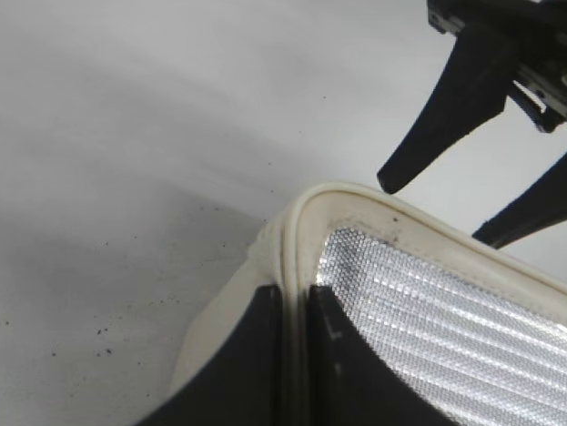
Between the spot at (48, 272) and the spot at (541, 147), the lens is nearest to the spot at (48, 272).
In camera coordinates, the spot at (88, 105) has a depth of 28.7 cm.
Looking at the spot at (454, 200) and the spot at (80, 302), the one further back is the spot at (454, 200).
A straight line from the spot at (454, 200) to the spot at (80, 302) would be 28.0 cm long.
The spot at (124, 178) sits 27.6 cm from the camera.
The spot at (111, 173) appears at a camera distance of 27.5 cm.
